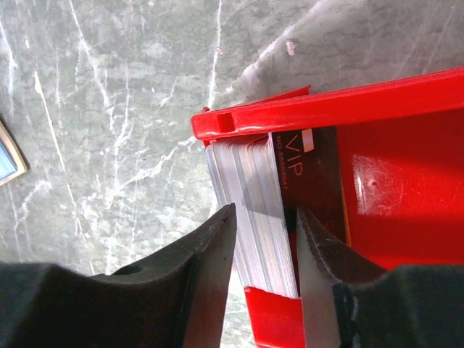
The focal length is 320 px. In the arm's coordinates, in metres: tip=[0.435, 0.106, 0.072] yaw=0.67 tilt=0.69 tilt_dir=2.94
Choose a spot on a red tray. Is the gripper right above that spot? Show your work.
Red tray: at (457, 137)
Going straight down, the gripper lands at: (264, 212)
Gap right in the picture: about 0.075 m
Gap up in the picture: about 0.032 m
Picture right, in the arm's axes = (cos(yaw), sin(yaw)) = (cos(0.67), sin(0.67)) = (0.784, 0.621)
Picture up, in the arm's axes = (-sin(yaw), cos(yaw)) = (-0.621, 0.784)
Move = gap right * picture right + gap up * picture up = 0.075 * (0.784, 0.621) + 0.032 * (-0.621, 0.784) = (0.039, 0.072) m
New position = tip + move = (0.435, 0.106) + (0.039, 0.072) = (0.474, 0.178) m
Length of the move = sqrt(0.039^2 + 0.072^2) = 0.082 m
Lined up (within 0.02 m)? 0.082 >= 0.02, so no
